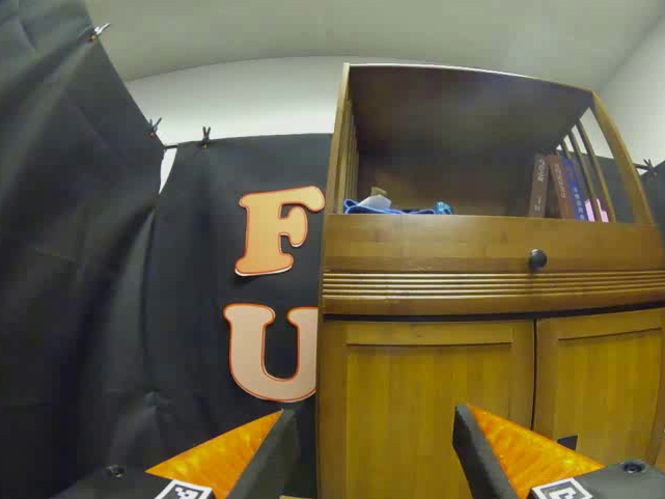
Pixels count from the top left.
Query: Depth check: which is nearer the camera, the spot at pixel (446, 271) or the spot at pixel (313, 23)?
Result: The spot at pixel (446, 271)
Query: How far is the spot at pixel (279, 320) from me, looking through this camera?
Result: 91 centimeters
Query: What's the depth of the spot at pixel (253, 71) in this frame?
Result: 180 centimeters
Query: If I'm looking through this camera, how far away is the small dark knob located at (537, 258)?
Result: 36 centimeters
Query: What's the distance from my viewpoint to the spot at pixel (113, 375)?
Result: 80 centimeters
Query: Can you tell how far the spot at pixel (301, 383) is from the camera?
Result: 86 centimeters
